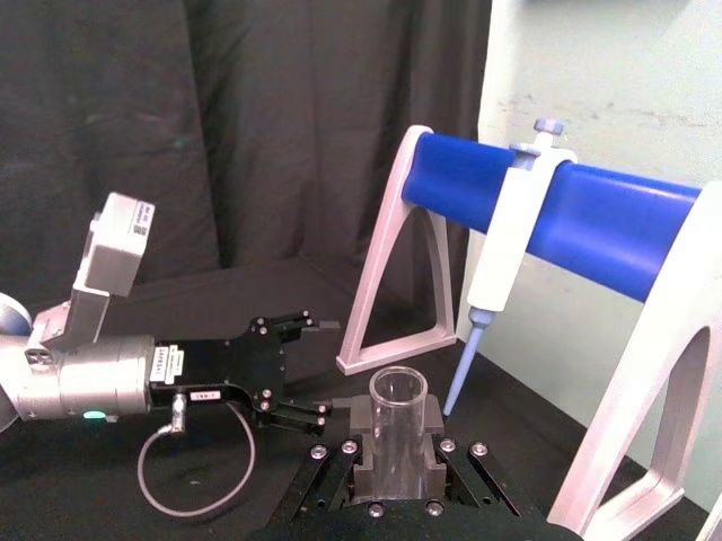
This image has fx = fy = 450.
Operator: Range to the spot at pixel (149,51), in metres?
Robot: It's 0.577 m away.
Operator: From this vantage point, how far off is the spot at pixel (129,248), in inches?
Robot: Approximately 8.8 in.
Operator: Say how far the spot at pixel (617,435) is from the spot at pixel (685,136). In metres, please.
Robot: Around 0.496 m, point to point.
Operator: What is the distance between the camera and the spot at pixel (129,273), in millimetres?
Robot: Its depth is about 232 mm.
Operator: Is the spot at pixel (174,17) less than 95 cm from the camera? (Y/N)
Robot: Y
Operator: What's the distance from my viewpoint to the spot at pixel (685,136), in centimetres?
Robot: Approximately 57.3 cm.
